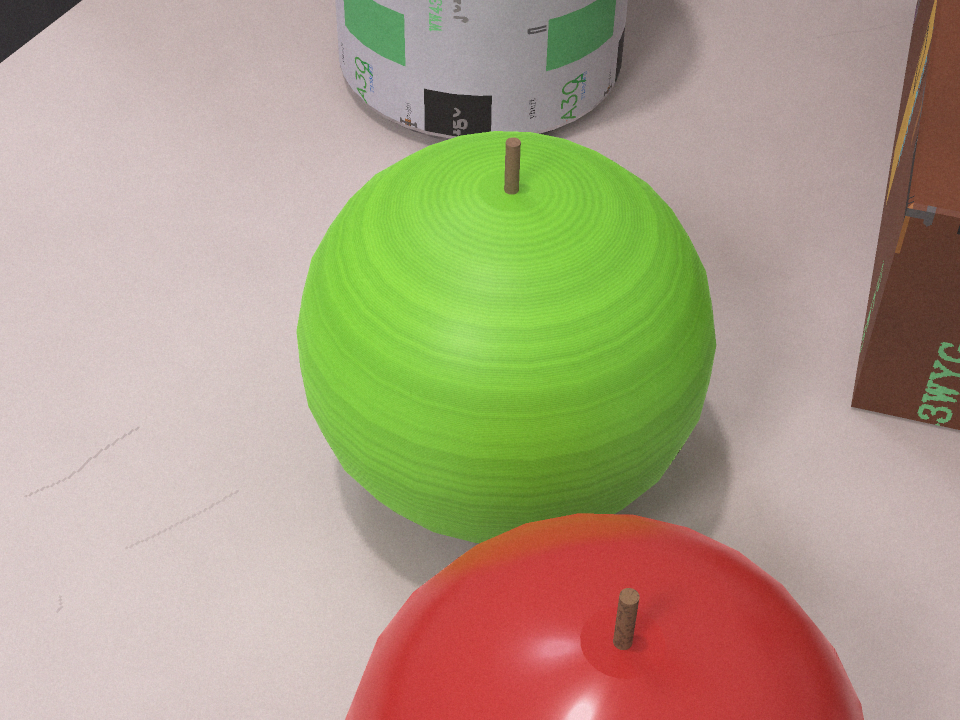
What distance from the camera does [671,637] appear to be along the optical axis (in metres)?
0.197

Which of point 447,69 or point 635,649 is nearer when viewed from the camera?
point 635,649

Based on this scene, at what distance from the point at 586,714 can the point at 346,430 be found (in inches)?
3.44

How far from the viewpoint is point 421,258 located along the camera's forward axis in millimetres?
251

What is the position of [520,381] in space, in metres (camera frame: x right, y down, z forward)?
(0.007, 0.003, 0.246)

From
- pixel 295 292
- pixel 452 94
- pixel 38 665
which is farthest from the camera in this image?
pixel 452 94

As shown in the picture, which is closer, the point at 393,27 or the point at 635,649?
the point at 635,649

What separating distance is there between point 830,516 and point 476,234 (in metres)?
0.099

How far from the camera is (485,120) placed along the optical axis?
1.212 feet

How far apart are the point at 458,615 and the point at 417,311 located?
6.1 centimetres

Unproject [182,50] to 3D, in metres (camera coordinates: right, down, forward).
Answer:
(-0.079, -0.082, 0.405)

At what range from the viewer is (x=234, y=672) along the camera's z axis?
274 mm

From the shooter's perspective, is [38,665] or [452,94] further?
[452,94]

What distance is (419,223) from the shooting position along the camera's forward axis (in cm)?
25.5

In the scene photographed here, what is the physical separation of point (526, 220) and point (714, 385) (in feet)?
0.287

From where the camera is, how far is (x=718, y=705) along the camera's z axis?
0.630ft

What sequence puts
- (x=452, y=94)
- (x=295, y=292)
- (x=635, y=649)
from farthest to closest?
(x=452, y=94), (x=295, y=292), (x=635, y=649)

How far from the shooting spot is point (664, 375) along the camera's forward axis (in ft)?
0.840

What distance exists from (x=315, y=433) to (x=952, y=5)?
163mm

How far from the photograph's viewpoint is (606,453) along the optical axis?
0.836 feet

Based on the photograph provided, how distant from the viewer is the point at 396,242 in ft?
0.837

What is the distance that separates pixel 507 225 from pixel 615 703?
0.091m

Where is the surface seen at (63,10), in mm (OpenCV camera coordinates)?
(-114, -96, 418)
